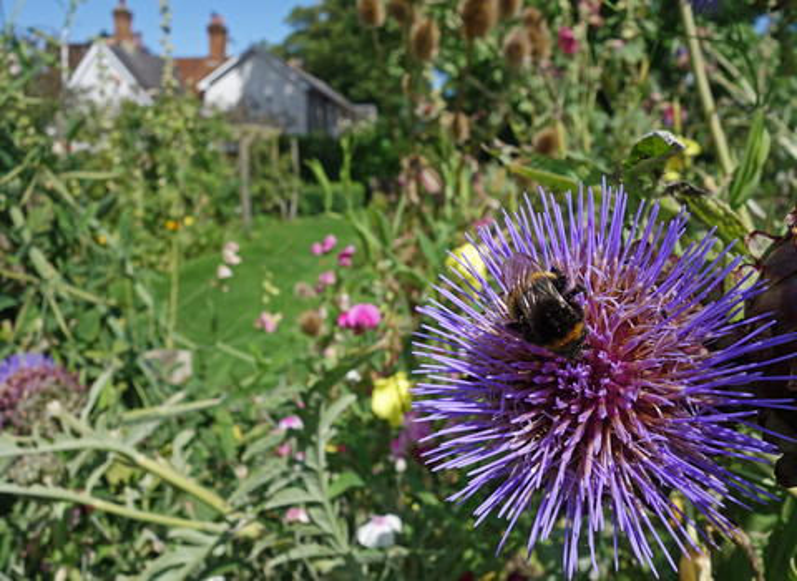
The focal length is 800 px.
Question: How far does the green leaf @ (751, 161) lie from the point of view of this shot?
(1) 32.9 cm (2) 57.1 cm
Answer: (2) 57.1 cm

